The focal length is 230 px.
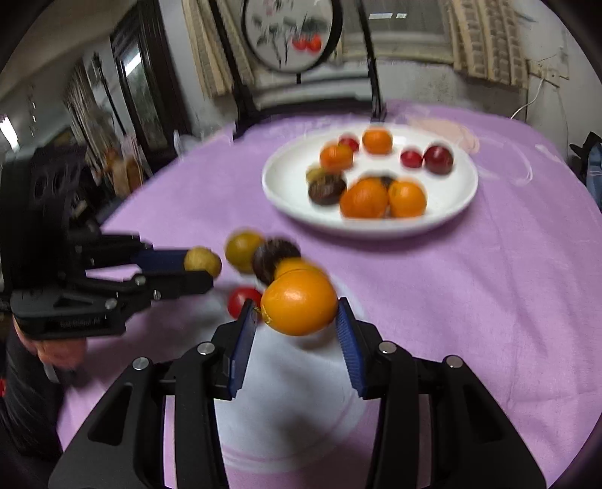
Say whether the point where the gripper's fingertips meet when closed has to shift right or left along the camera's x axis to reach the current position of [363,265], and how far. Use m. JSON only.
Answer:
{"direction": "right", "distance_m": 0.053}

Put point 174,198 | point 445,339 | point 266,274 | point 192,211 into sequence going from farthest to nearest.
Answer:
point 174,198
point 192,211
point 266,274
point 445,339

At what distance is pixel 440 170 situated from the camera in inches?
9.09

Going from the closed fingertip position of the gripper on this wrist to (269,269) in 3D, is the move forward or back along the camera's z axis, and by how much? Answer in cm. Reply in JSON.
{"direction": "forward", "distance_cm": 4.8}

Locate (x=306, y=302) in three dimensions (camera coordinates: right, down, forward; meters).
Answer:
(0.004, 0.026, 0.106)

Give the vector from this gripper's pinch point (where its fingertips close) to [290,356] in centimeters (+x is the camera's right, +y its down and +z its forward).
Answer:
(-0.7, 4.0, 1.9)

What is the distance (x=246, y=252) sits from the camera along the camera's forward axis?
19.1 centimetres

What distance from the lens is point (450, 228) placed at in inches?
7.45

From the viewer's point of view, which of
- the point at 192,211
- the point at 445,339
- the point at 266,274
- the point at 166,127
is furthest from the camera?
the point at 166,127

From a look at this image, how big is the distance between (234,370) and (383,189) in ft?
0.556

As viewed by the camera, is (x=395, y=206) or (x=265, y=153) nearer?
(x=395, y=206)

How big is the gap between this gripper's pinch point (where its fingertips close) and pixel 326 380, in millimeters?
53

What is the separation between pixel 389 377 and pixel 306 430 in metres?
0.088

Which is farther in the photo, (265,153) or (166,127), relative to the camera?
(166,127)

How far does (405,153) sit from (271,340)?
0.262 m

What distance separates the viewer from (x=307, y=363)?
142mm

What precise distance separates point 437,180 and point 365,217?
0.138 meters

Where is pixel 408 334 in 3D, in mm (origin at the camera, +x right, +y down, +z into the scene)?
(75, 60, 136)

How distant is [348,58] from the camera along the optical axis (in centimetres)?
77.9

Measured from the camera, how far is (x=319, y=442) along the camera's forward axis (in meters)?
0.101

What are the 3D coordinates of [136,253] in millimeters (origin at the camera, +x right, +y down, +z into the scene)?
(-129, 6, 151)

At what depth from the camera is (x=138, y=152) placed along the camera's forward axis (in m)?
1.458

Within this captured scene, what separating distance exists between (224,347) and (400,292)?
0.436 ft

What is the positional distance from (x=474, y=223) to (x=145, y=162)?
6.981 ft

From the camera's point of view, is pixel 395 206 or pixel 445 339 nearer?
pixel 445 339

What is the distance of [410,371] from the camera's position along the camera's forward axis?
0.061 m

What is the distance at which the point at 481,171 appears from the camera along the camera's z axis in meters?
0.229
